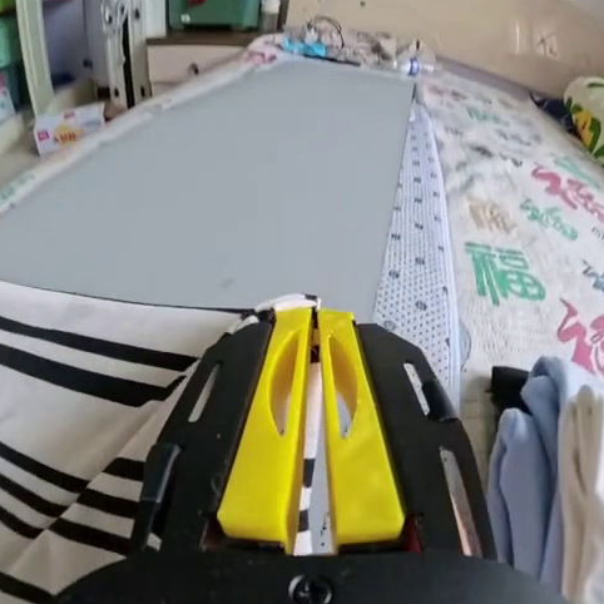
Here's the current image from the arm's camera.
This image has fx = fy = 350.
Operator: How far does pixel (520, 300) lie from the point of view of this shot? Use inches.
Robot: That's 12.7 in.
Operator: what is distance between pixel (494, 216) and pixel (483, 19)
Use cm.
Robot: ~168.4 cm
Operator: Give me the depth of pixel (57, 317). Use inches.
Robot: I'd say 9.4 in.
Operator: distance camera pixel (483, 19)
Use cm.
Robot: The camera is 129.3 cm from pixel (483, 19).
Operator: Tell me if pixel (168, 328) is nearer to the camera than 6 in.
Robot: No.
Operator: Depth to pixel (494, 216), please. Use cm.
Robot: Close to 43.4 cm.
